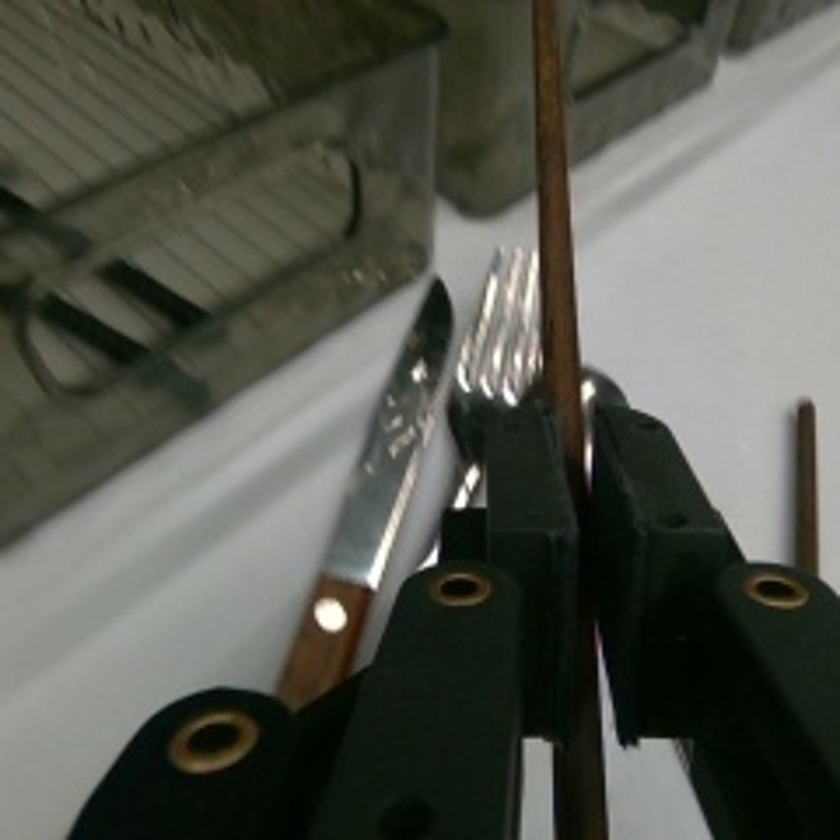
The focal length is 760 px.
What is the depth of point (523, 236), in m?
0.257
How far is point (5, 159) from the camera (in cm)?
25.4
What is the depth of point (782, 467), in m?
0.211
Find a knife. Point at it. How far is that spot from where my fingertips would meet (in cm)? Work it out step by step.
Where the fingertips would meet: pixel (568, 470), depth ~ 11.4 cm
Knife: pixel (383, 481), depth ~ 19.2 cm
Forward = object depth - fingertip depth = 19.2 - 11.4 = 7.8 cm
Right of the fingertips ~ -4.0 cm
Down from the fingertips ~ 0.8 cm
Straight-line distance = sqrt(forward**2 + right**2 + down**2) = sqrt(7.8**2 + (-4.0)**2 + 0.8**2) = 8.8 cm
